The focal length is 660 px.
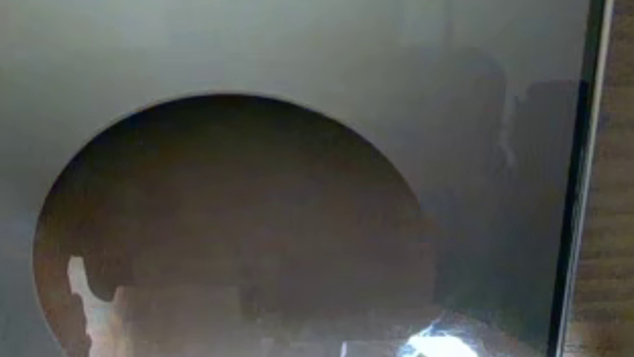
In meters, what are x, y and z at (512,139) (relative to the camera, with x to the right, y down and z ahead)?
(0.022, -0.004, 0.077)

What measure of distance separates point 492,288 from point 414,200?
0.057ft

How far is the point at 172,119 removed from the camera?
72mm

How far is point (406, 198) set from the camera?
0.259 feet

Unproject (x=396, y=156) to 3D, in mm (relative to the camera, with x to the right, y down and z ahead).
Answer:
(9, -2, 77)

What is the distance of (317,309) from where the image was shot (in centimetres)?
8.5

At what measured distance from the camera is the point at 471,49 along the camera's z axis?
0.237 feet

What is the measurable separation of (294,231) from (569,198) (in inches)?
1.33

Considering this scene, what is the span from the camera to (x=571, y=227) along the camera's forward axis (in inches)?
3.30

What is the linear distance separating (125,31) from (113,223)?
2.3cm

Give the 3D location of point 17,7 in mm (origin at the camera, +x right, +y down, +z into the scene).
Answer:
(-30, -17, 66)

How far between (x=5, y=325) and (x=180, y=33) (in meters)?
0.044

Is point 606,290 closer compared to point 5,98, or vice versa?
point 5,98

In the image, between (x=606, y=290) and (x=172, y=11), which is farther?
(x=606, y=290)

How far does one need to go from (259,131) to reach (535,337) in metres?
0.047

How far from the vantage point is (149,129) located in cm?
7.3

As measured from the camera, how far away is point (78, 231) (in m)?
0.077

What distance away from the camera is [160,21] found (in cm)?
6.8

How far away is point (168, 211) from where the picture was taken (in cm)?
7.7

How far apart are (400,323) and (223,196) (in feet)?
0.096
